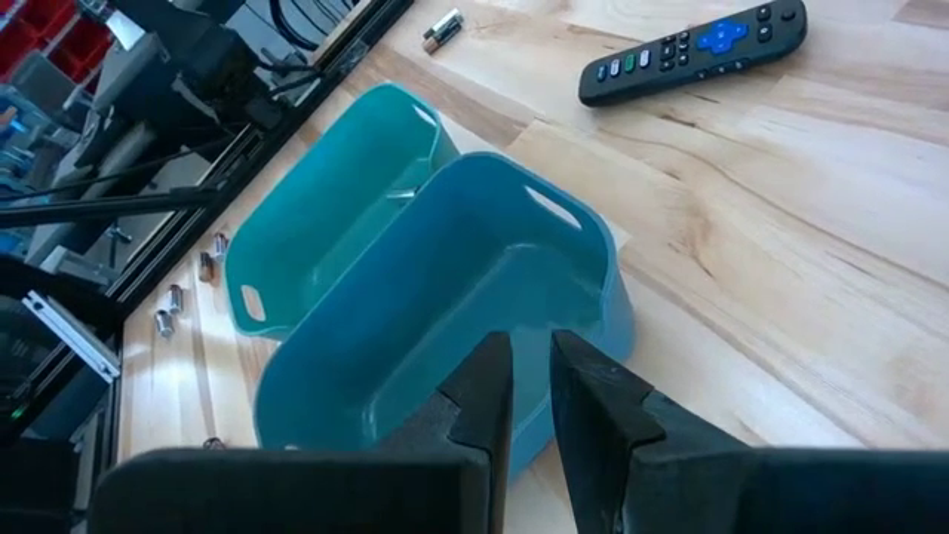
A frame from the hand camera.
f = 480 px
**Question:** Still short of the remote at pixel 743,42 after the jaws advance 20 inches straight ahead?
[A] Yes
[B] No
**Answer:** [B]

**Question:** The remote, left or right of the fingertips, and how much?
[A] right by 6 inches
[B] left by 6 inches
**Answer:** [A]

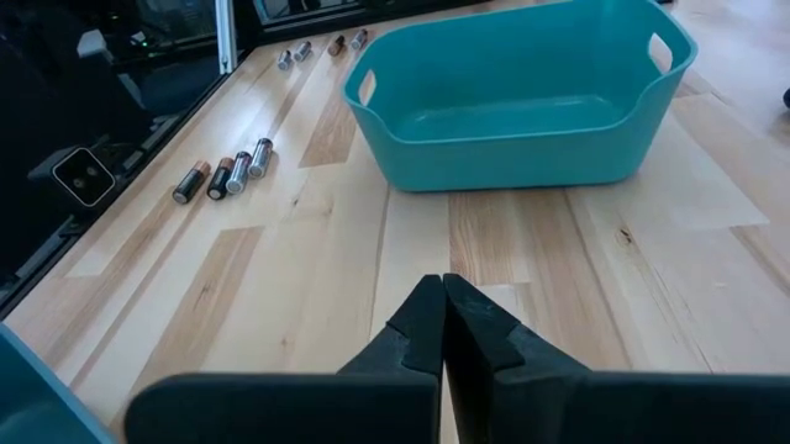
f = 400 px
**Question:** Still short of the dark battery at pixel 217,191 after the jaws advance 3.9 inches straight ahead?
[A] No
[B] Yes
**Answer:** [B]

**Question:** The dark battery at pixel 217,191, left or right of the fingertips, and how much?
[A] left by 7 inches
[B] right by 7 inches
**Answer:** [A]

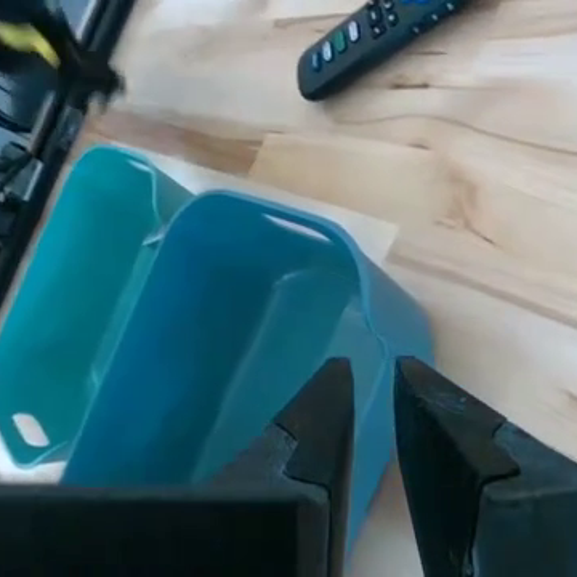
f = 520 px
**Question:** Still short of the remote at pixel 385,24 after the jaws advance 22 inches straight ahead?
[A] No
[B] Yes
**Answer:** [A]

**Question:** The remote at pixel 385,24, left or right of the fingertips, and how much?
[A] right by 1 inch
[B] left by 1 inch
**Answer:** [A]

